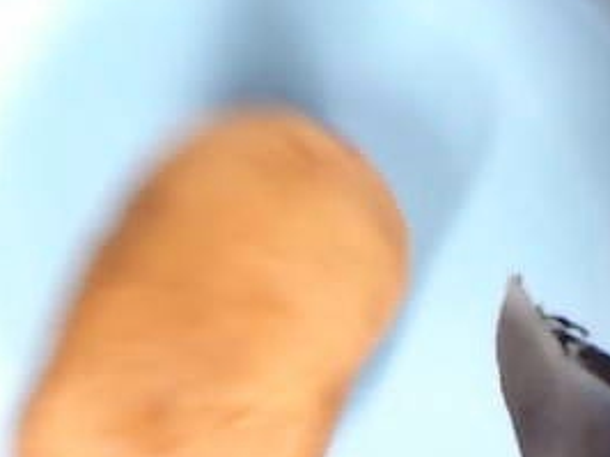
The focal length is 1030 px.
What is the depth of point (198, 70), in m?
0.218
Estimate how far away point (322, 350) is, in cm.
16.6
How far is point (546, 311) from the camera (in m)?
0.213
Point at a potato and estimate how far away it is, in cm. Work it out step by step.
Location: (244, 285)
Opposite edges: (80, 287), (335, 414)
Size in the image = √((335 − 80)² + (414 − 287)²) = 285 px
Actual size ≈ 4.6 cm
Distance = focal length × actual size / size in the image = 1030 × 4.6 / 285 = 16.6 cm
